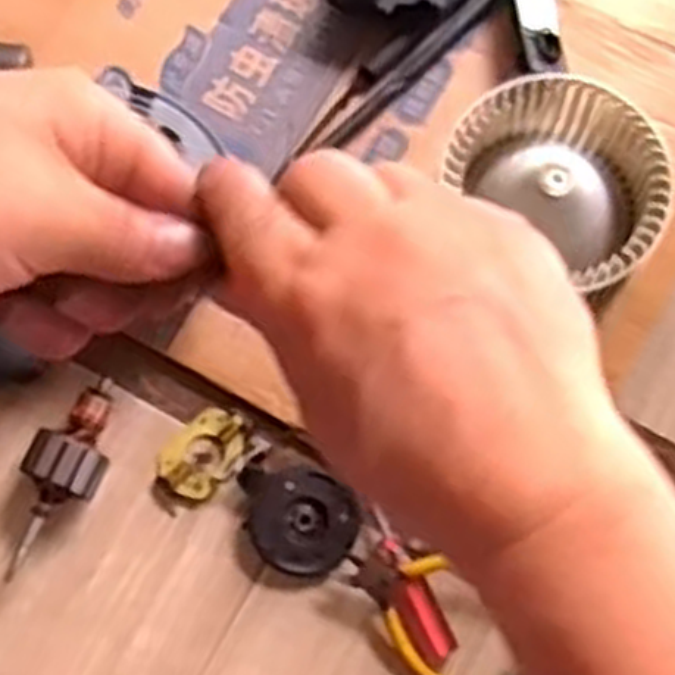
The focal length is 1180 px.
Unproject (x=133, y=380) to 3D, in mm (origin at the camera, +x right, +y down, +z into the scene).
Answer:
(-135, 29, 780)

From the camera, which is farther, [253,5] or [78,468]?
[253,5]

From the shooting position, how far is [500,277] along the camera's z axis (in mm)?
303

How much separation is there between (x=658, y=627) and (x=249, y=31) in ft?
2.145

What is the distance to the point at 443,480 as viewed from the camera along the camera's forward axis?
292 mm

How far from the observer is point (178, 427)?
78.5 centimetres

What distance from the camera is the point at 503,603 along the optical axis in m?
0.293

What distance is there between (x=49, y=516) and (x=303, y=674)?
19.3 centimetres

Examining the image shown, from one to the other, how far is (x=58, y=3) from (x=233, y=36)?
0.404 feet

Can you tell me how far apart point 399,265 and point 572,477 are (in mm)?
68

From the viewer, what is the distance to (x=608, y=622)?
0.283 metres

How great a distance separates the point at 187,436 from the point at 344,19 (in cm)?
30.6

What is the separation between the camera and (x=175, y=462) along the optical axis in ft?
2.527

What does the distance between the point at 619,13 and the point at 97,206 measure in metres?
0.625

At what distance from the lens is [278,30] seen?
2.798 ft

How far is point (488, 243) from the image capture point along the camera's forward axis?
30.6 centimetres

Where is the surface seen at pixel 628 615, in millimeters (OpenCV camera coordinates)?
(70, 67, 282)

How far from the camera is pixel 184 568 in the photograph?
29.92 inches

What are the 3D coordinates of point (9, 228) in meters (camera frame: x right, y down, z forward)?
(-0.084, -0.028, 0.306)
